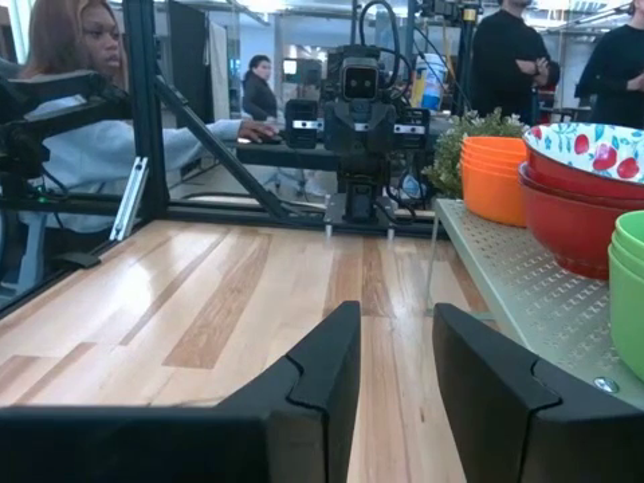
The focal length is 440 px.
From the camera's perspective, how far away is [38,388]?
34.9cm

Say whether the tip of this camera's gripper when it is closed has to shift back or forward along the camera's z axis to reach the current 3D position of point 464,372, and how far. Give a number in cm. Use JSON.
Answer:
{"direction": "back", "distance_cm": 2.7}

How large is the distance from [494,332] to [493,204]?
1.062 ft

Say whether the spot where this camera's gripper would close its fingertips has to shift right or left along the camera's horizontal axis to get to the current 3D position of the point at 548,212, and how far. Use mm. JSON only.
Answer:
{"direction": "right", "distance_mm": 122}

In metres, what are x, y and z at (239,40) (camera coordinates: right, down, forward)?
(-0.616, -1.514, 3.347)

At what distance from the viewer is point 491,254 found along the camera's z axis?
0.987 feet

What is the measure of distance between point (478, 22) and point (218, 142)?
143.9 centimetres

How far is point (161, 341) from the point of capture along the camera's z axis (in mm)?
413

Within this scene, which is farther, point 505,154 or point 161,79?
point 161,79

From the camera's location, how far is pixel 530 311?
0.733 feet

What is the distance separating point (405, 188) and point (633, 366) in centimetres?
64.8

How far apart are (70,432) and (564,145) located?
357 mm

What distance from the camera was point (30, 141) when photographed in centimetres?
72.4

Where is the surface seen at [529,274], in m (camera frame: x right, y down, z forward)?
(0.134, 0.021, 0.272)

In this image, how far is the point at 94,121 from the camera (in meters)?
0.745

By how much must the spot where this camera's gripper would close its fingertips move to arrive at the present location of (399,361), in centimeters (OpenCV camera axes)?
(5.3, 9.1, 28.8)

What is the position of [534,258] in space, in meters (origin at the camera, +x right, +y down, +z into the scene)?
(0.156, 0.012, 0.307)

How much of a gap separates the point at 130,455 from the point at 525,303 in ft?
0.762

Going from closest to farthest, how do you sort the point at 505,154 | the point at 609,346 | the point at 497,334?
the point at 497,334, the point at 609,346, the point at 505,154

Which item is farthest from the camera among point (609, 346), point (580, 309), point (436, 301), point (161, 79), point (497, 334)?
point (161, 79)

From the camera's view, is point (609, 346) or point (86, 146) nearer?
point (609, 346)

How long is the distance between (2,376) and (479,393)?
1.341ft

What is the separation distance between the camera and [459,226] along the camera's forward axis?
36.3 centimetres

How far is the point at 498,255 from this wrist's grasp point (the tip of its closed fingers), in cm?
22.3

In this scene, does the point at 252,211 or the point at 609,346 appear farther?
the point at 252,211

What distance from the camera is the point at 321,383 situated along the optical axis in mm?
65

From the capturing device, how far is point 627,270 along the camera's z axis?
0.569 ft
